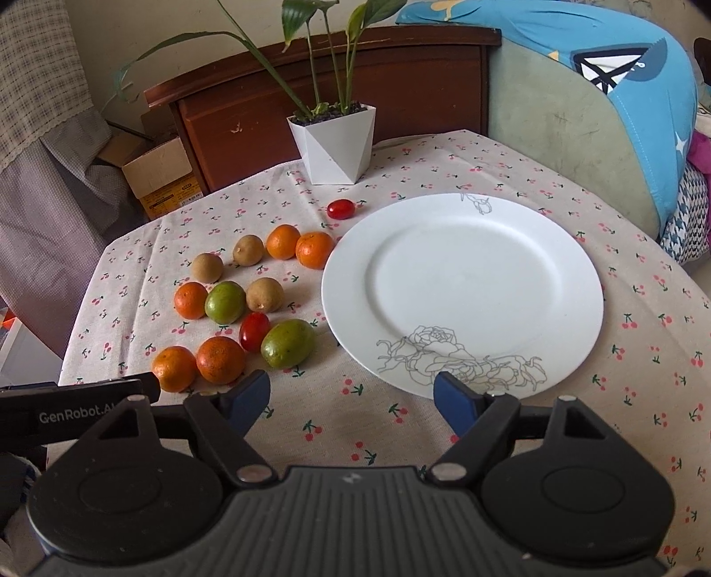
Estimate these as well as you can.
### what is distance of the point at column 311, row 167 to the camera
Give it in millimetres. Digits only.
366

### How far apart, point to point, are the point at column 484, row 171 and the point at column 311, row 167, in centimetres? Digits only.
20.4

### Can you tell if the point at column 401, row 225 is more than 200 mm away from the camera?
yes

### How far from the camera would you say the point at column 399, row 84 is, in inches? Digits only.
15.2

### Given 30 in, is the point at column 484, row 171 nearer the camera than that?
yes

